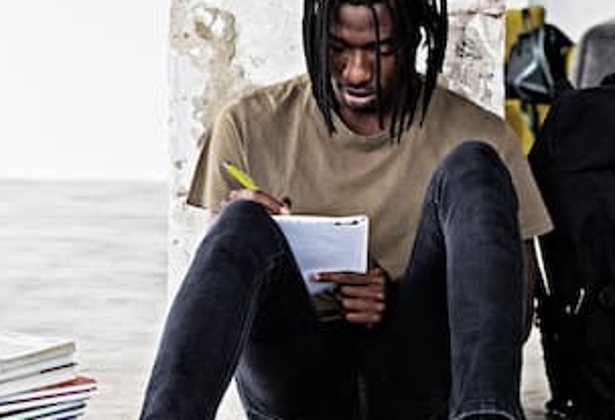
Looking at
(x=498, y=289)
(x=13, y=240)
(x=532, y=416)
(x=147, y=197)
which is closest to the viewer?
(x=498, y=289)

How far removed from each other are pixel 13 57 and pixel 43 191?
828 millimetres

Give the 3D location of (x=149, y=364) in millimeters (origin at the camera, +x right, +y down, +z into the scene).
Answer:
(-319, 311, 4048)

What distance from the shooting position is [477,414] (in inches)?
102

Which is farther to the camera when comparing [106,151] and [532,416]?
[106,151]

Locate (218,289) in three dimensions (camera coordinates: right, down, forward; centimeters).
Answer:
(-11, 10, 257)

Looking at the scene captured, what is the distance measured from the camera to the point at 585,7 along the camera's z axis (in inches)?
327

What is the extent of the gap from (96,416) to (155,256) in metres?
2.29

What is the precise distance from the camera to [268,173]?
9.73 feet

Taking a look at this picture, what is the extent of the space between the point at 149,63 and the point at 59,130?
467mm

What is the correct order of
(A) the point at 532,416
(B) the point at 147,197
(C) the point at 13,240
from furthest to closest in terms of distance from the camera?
(B) the point at 147,197 → (C) the point at 13,240 → (A) the point at 532,416

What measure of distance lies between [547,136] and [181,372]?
1020mm

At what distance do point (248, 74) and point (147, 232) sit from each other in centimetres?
306

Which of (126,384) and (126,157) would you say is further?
(126,157)

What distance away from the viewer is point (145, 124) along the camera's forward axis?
326 inches

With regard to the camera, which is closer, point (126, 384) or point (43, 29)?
point (126, 384)

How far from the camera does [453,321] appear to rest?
2.64m

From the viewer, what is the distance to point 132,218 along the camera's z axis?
6.87 m

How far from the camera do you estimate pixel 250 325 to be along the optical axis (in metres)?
2.64

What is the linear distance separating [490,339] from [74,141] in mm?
5885

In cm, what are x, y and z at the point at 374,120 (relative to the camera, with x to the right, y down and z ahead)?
(10, -13, 298)

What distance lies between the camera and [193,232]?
11.4 ft

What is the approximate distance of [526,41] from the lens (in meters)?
7.26
